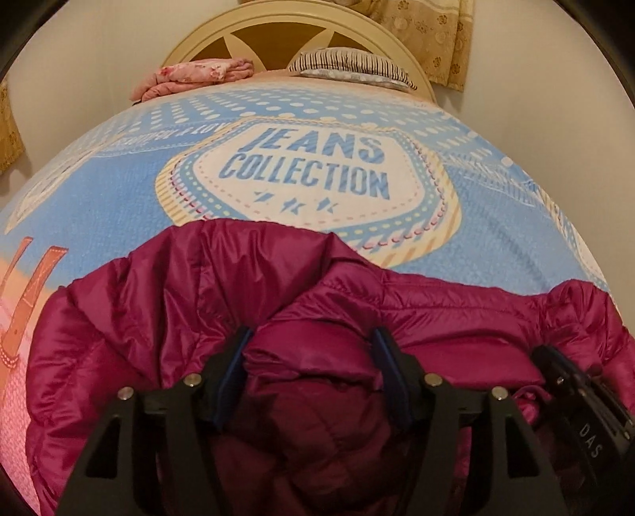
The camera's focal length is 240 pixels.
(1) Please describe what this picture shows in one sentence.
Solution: Black grippers hold a shiny, quilted magenta garment in front of a bed with a printed blue sheet, a striped pillow and a folded pink blanket.
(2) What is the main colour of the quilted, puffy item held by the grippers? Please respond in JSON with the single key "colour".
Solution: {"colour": "magenta"}
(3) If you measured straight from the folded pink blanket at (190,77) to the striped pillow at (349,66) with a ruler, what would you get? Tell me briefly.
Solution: About 72.8 cm apart.
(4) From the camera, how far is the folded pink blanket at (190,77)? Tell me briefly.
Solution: Close to 70.6 cm.
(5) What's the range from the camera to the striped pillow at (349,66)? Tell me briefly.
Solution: 83.1 cm or so.
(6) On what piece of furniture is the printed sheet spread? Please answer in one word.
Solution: Bed
